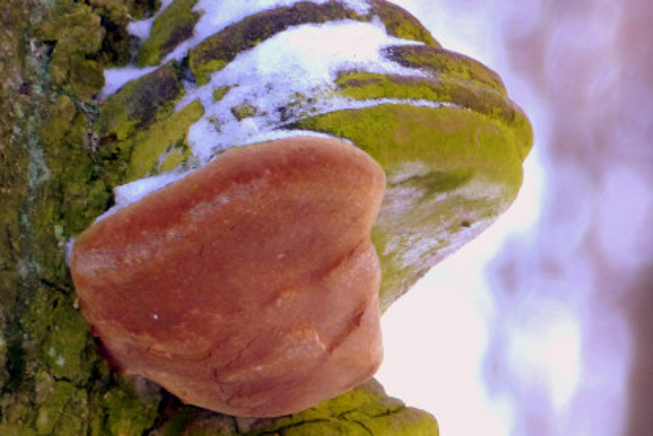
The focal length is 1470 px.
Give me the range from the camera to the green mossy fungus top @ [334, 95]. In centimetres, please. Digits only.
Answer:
41.4
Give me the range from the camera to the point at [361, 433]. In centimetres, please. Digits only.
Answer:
46.5
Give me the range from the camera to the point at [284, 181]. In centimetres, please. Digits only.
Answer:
37.9
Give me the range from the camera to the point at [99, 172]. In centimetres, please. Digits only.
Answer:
45.1
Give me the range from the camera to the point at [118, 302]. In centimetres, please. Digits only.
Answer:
40.1
